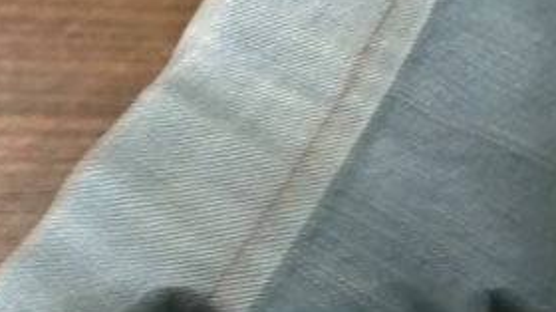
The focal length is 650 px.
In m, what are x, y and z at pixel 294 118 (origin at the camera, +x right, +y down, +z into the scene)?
(0.003, -0.007, 0.123)

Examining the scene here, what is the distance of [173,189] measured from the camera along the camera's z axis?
0.119 metres

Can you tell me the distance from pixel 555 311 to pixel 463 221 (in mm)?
23

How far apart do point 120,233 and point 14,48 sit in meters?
0.043

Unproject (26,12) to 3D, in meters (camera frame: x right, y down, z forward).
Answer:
(-0.049, -0.028, 0.130)

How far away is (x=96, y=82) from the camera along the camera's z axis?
0.417 feet

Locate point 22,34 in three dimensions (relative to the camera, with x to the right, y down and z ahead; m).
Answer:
(-0.049, -0.024, 0.128)

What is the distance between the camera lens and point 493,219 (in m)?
0.120

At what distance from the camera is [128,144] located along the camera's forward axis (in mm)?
123

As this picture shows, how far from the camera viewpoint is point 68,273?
0.379ft

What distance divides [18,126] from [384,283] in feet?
0.239

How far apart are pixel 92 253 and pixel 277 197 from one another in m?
0.033

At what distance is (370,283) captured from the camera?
0.378 ft

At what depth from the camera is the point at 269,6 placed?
5.07 inches

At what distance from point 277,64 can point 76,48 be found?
0.039 metres

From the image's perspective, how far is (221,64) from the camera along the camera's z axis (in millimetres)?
125

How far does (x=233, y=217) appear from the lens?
0.118 metres

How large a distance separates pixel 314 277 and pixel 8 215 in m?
0.055
